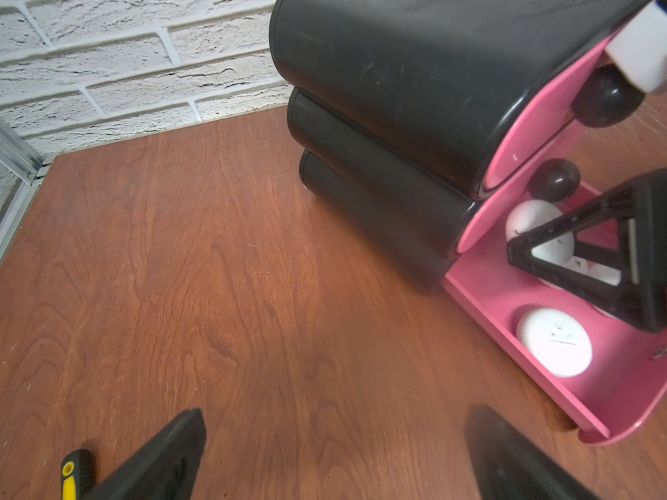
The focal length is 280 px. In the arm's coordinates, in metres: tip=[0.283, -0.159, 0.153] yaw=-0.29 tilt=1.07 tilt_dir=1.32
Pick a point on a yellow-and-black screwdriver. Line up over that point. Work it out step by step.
Yellow-and-black screwdriver: at (71, 471)
Where the gripper would land: (352, 441)
Offset right in the picture ≈ -0.205 m
Offset up in the picture ≈ -0.017 m
Picture right, in the arm's axes = (cos(yaw), sin(yaw)) = (cos(-0.29), sin(-0.29)) = (0.958, -0.286)
Picture up, in the arm's axes = (-sin(yaw), cos(yaw)) = (0.286, 0.958)
Move = offset right × picture right + offset up × picture up = -0.205 × (0.958, -0.286) + (-0.017) × (0.286, 0.958) = (-0.201, 0.042) m
New position = tip + move = (0.283, -0.159) + (-0.201, 0.042) = (0.082, -0.117) m
Distance to move = √((-0.201)² + 0.042²) = 0.205 m
Lined up before moving (within 0.02 m)? 0.205 ≥ 0.02, so no
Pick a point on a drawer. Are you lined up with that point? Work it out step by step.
Drawer: at (376, 106)
Where the gripper would land: (352, 441)
Offset right in the picture ≈ 0.025 m
Offset up in the picture ≈ 0.150 m
Picture right, in the arm's axes = (cos(yaw), sin(yaw)) = (cos(-0.29), sin(-0.29)) = (0.958, -0.286)
Picture up, in the arm's axes = (-sin(yaw), cos(yaw)) = (0.286, 0.958)
Move = offset right × picture right + offset up × picture up = 0.025 × (0.958, -0.286) + 0.150 × (0.286, 0.958) = (0.067, 0.137) m
New position = tip + move = (0.283, -0.159) + (0.067, 0.137) = (0.350, -0.022) m
Distance to move = √(0.067² + 0.137²) = 0.153 m
Lined up (within 0.02 m)? 0.153 ≥ 0.02, so no
